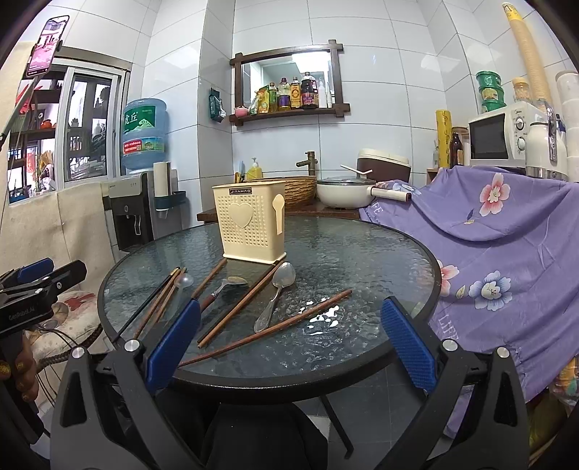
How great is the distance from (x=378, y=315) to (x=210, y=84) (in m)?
1.431

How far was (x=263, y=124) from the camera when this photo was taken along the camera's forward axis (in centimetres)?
135.4

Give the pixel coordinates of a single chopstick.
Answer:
(269, 330)

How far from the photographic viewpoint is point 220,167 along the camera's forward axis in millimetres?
1306

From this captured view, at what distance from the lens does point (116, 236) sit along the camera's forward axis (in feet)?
3.294

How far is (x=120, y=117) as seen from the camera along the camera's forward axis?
0.940 metres

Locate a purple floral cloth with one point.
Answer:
(506, 253)

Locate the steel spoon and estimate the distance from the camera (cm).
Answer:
(277, 295), 32.2 cm

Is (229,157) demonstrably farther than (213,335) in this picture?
Yes

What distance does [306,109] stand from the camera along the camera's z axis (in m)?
1.179

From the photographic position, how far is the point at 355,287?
0.334 metres

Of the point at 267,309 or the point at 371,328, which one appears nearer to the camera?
the point at 371,328

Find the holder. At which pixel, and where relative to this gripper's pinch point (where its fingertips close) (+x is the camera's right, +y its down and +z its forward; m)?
(249, 223), offset (-0.078, -0.055, 0.302)

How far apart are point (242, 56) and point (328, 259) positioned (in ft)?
5.161

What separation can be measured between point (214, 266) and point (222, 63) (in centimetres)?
145.0

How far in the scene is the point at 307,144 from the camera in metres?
1.331

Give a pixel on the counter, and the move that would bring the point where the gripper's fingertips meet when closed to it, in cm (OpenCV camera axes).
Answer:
[362, 253], offset (15.9, 0.7, 34.2)

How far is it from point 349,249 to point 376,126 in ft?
3.541

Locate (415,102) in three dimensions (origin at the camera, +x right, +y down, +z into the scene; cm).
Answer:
(81.4, -85.2, 108.9)

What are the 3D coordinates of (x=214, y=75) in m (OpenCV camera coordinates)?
(-0.472, -0.999, 1.085)

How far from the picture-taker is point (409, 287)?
31.4 cm

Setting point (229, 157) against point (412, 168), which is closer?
point (412, 168)
